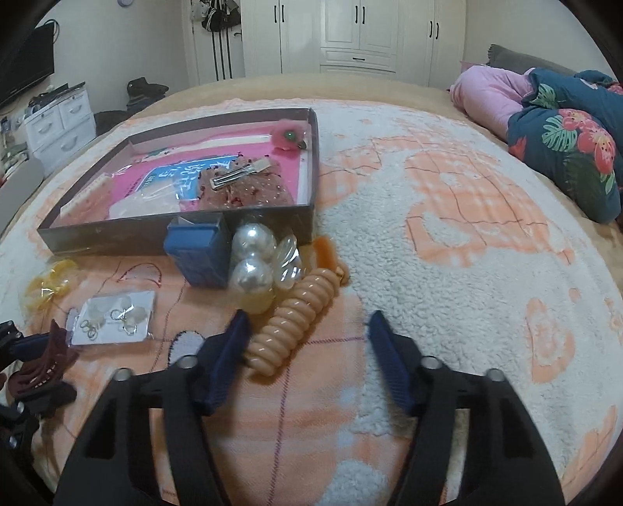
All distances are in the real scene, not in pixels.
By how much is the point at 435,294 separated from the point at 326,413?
0.086 m

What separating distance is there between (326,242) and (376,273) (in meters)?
0.035

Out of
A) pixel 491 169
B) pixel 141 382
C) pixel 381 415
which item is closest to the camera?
pixel 141 382

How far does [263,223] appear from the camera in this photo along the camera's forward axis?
5.11 inches

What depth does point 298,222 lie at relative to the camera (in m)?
0.132

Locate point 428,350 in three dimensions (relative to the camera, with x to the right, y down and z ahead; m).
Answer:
(0.058, 0.046, 0.099)

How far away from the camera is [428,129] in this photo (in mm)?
340

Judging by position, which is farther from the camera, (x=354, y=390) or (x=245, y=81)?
(x=245, y=81)

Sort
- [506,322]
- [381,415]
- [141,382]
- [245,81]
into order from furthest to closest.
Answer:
[245,81]
[506,322]
[381,415]
[141,382]

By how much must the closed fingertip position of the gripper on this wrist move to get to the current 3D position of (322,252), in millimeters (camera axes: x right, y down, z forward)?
(6, -39, 0)

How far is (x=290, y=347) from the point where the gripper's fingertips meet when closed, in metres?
0.029

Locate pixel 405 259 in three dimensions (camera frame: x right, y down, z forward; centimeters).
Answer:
(6.0, 0.2, 14.0)

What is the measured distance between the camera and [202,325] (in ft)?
0.379

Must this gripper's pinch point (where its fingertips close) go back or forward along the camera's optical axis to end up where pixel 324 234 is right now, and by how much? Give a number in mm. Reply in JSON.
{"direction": "forward", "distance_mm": 32}

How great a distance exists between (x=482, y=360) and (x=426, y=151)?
0.263m

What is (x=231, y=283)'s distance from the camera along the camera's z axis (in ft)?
0.351

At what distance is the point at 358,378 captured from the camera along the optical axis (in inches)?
3.70

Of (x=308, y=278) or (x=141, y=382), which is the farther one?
(x=308, y=278)

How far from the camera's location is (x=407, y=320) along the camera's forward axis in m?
0.112

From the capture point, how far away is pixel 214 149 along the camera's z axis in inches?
10.64

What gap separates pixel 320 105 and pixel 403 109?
0.209 m

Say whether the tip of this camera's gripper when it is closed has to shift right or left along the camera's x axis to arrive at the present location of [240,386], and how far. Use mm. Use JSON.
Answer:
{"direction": "left", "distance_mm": 32}

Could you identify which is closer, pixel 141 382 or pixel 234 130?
pixel 141 382

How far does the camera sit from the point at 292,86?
69.7 cm

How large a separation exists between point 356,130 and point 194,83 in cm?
342.3

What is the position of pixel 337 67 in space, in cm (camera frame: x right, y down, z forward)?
(28.5, -193.1, 187.2)

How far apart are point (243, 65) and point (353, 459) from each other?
3.352m
